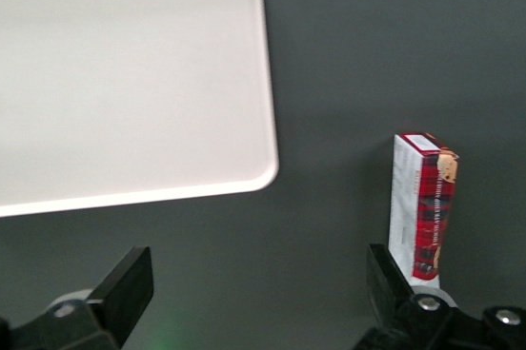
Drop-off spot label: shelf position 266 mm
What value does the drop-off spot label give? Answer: The label gives a shelf position of 266 mm.
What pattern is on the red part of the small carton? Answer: A plaid pattern
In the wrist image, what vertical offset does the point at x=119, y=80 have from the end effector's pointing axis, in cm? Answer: Up by 6.4cm
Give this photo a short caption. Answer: Gripper near a small carton
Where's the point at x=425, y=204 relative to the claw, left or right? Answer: Right
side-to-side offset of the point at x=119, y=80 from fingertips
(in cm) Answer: Left by 17.1cm
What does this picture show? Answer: A black robotic gripper reaches over a dark grey surface that holds a small red and white carton and a flat white object with a rounded corner.
